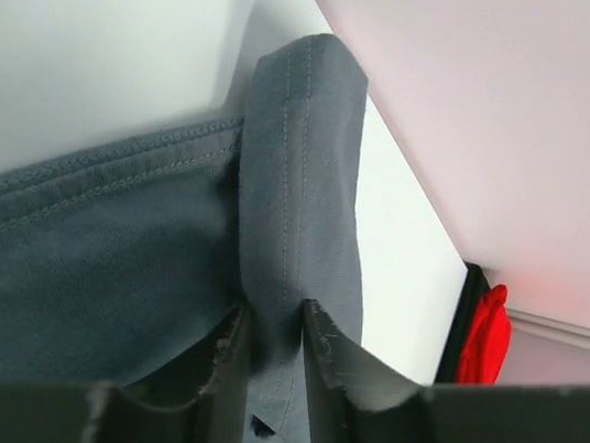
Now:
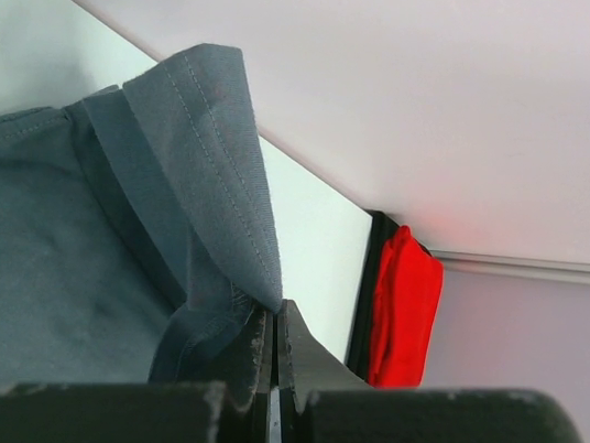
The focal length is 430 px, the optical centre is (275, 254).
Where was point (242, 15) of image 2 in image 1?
[540, 38]
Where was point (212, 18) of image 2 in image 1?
[489, 34]
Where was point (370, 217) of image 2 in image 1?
[466, 270]
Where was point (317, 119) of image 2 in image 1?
[505, 169]
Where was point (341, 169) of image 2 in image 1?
[477, 220]
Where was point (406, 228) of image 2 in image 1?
[503, 288]
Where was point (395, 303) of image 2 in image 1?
[482, 369]
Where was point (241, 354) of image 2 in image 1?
on the gripper
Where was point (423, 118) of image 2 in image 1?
out of view
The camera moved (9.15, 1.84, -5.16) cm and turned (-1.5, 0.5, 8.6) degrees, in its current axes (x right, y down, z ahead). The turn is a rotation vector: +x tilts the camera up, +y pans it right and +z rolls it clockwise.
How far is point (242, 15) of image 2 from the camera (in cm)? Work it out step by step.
In image 1: (540, 38)
Lens distortion: small
Without the rotation = (540, 38) rotated by (1.5, -0.5, -8.6) degrees = (502, -13)
Shift in x = 502 - 242 = 260 px
Pixels from centre = 502 - 275 = 227 px
Depth = (focal length * move right - pixels from centre * move ahead) / shift = (430 * 9.15 - 227 * (-5.16)) / 260 = (3934.5 - (-1171.32)) / 260 = 5105.82 / 260 = 19.6 cm
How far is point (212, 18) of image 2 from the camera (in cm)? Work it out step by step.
In image 1: (489, 34)
Lens distortion: small
Without the rotation = (489, 34) rotated by (1.5, -0.5, -8.6) degrees = (451, -9)
Shift in x = 451 - 212 = 239 px
Pixels from centre = 451 - 275 = 176 px
Depth = (focal length * move right - pixels from centre * move ahead) / shift = (430 * 9.15 - 176 * (-5.16)) / 239 = (3934.5 - (-908.16)) / 239 = 4842.66 / 239 = 20.3 cm
